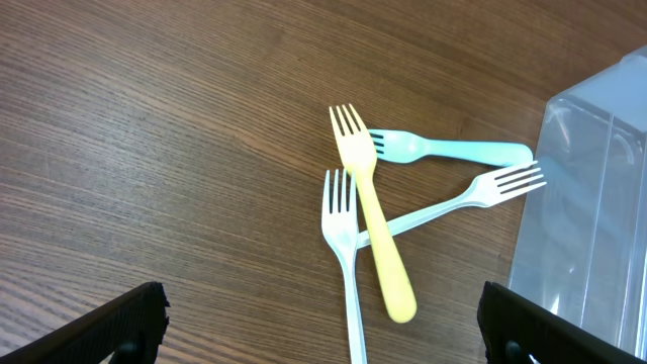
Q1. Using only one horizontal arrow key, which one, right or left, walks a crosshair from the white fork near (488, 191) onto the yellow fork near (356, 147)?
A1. Left

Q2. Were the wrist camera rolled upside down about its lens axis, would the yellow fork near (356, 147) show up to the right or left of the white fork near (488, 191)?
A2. Right

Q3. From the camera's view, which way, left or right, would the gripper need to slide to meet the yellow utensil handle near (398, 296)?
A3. Right

